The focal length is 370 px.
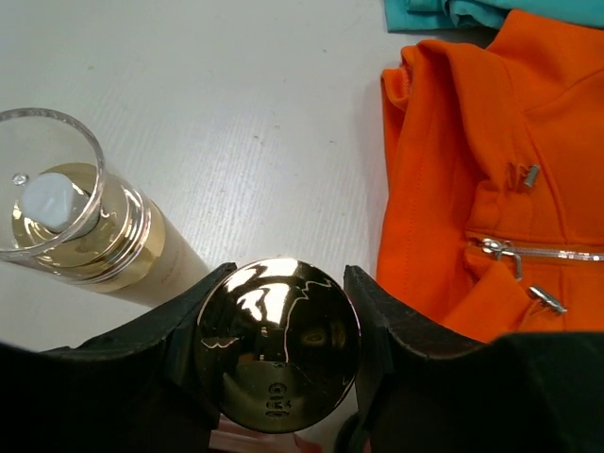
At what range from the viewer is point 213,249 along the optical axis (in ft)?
0.838

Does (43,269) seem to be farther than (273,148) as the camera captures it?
No

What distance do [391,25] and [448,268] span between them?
219mm

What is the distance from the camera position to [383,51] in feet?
1.042

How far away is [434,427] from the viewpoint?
55 mm

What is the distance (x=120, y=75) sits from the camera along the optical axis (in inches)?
11.33

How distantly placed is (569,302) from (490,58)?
176 millimetres

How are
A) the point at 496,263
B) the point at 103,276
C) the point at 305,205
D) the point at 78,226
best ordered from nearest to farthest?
the point at 78,226 < the point at 103,276 < the point at 496,263 < the point at 305,205

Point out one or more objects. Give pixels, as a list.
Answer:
- clear-capped bottle (71, 212)

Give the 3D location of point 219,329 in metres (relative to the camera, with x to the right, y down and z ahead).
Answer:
(-0.022, 0.025, 0.093)

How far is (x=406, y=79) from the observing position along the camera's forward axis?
0.284 metres

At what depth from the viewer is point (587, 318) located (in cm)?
23.3

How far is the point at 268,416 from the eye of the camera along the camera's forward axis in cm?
9.3

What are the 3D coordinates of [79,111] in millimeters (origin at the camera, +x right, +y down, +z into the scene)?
(-170, -90, 276)

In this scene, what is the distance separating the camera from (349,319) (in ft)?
0.320

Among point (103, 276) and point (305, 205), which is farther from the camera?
point (305, 205)

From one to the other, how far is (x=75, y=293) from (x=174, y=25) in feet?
0.743

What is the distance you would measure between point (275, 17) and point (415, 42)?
125 mm
